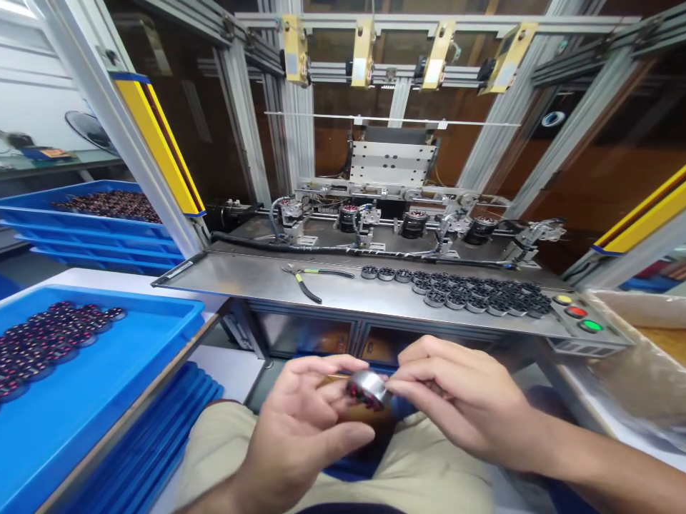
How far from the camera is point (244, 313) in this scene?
2.264ft

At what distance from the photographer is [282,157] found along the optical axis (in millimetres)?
1157

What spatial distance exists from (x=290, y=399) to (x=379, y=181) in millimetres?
765

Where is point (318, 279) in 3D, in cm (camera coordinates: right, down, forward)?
(-5.2, 6.3, 47.5)

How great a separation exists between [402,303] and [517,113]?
3.778 feet

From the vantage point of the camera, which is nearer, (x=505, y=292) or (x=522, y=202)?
(x=505, y=292)

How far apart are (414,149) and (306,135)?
67.5cm

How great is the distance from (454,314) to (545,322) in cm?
16.7

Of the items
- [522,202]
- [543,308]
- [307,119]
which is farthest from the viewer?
[307,119]

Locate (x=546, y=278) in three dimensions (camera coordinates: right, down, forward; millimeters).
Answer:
(470, 67, 513)

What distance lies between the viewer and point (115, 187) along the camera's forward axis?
890mm

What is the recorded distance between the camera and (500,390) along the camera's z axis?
136 millimetres

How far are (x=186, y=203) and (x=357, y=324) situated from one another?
613 millimetres

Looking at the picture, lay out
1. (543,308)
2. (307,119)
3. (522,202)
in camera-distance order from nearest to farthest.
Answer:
(543,308)
(522,202)
(307,119)

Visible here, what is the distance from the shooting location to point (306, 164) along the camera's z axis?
1.196 m

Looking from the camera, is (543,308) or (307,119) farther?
(307,119)

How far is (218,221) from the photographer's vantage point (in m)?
0.694

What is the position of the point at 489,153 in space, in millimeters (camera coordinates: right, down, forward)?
(679, -635, 1036)

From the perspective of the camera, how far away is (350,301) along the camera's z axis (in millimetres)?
417

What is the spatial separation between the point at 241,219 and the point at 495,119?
116.3 cm

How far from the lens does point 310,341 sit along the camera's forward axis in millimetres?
1112

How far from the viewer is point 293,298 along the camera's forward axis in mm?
413
